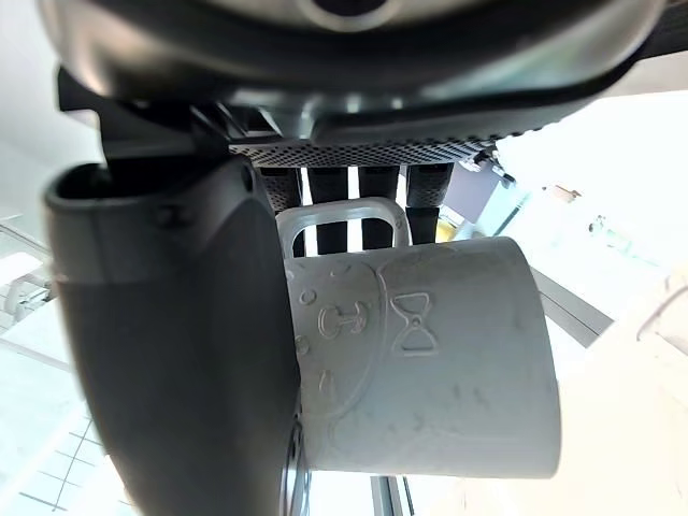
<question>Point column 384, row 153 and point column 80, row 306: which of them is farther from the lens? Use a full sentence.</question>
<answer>Of point column 384, row 153 and point column 80, row 306, the more distant from the viewpoint is point column 384, row 153.</answer>
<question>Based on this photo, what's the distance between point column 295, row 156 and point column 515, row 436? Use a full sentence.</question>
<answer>Point column 295, row 156 and point column 515, row 436 sit about 0.083 m from each other.</answer>
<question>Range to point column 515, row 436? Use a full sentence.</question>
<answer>The distance from the camera to point column 515, row 436 is 0.070 m.</answer>
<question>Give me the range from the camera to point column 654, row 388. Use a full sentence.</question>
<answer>Point column 654, row 388 has a depth from the camera of 0.617 m.</answer>
